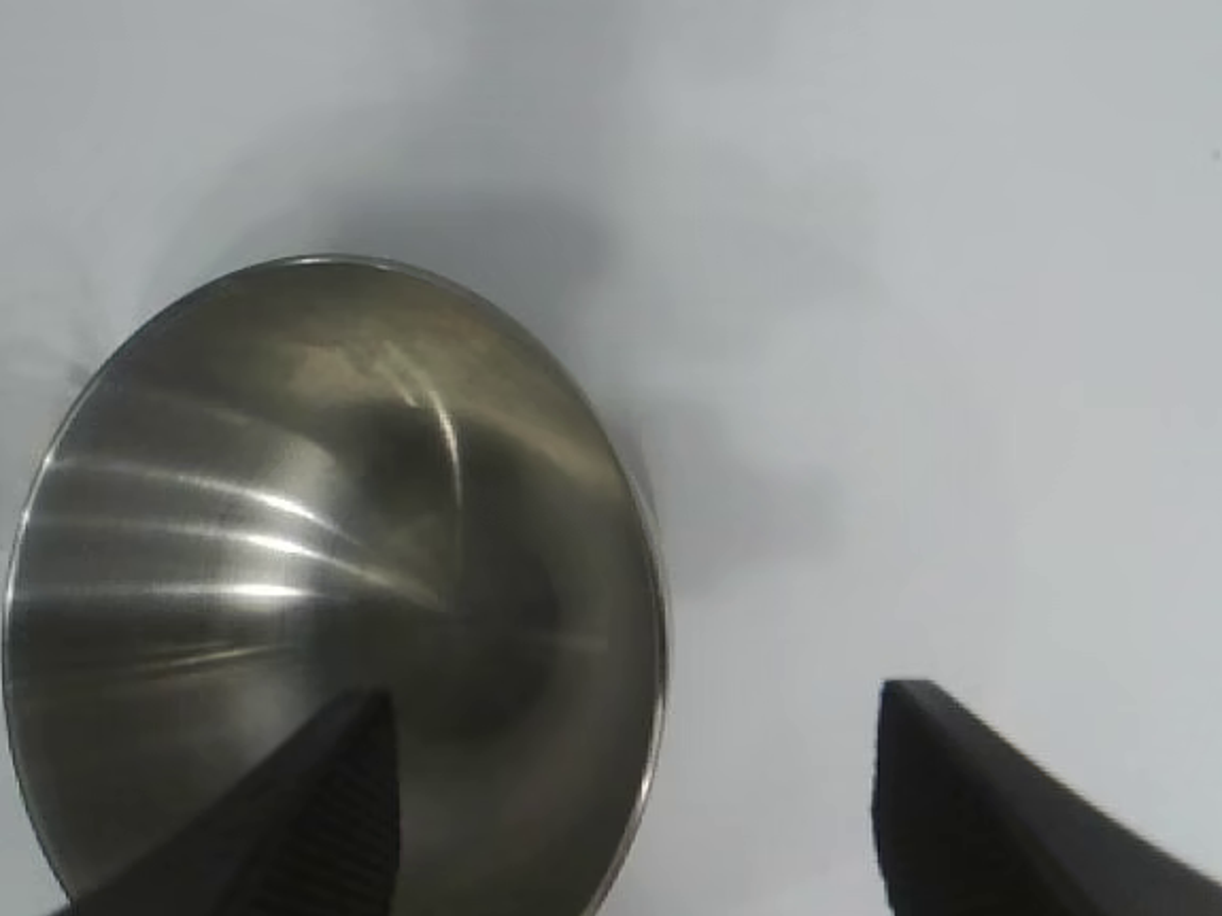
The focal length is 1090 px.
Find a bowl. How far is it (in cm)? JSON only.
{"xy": [334, 617], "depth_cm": 35.6}
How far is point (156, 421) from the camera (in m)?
0.316
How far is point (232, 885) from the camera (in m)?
0.079
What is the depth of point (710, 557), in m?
0.340
